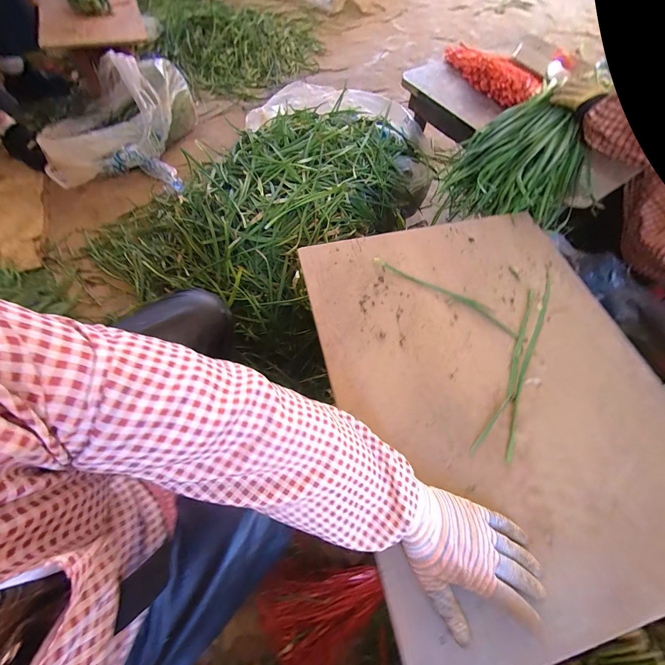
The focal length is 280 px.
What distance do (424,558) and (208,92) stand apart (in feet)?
6.72

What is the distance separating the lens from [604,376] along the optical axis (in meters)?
0.43

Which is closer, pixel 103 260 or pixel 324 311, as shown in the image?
pixel 324 311

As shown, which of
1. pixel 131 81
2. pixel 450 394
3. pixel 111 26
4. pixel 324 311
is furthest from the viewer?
pixel 111 26

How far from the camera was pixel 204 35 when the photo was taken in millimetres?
1674

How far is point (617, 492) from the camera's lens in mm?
345

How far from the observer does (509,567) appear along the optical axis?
0.950 feet

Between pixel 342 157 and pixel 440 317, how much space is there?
595 millimetres

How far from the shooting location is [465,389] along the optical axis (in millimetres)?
402

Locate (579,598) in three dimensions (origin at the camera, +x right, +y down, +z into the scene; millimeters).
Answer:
(266, 288, 301)

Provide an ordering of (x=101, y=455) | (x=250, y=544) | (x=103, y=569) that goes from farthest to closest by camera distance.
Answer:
(x=250, y=544)
(x=103, y=569)
(x=101, y=455)

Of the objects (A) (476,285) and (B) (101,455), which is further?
(A) (476,285)

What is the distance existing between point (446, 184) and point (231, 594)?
825mm

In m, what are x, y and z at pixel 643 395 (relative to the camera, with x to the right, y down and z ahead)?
(0.469, 0.095, 0.421)

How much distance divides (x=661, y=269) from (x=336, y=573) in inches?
38.83

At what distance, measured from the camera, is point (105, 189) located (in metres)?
1.08

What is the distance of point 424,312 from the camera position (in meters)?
0.46

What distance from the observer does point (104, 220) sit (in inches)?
41.99

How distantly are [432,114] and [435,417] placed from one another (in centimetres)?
88.1

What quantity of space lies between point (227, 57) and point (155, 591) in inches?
90.45

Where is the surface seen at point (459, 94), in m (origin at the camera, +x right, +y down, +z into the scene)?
(0.354, -0.663, 0.779)

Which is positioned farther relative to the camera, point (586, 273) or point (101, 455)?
point (586, 273)

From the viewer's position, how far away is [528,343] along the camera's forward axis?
44.0 centimetres
